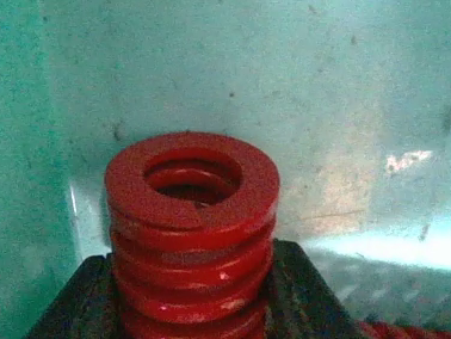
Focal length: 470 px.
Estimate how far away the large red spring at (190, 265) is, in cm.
7.8
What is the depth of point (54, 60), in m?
0.083
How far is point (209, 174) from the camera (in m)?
0.088
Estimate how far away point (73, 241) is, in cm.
9.9
